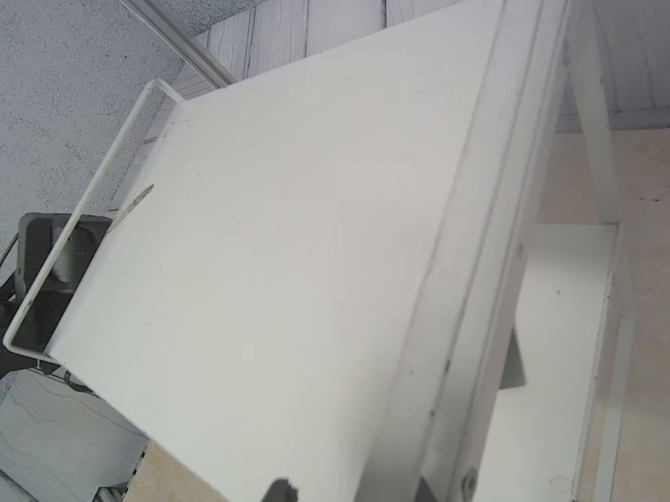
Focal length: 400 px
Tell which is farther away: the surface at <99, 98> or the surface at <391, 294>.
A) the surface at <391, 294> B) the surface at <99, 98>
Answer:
B) the surface at <99, 98>
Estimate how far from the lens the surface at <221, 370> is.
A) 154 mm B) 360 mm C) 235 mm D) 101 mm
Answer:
A) 154 mm
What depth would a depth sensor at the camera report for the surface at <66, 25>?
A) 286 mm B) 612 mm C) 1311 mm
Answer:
B) 612 mm
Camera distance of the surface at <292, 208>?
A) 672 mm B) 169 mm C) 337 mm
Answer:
B) 169 mm
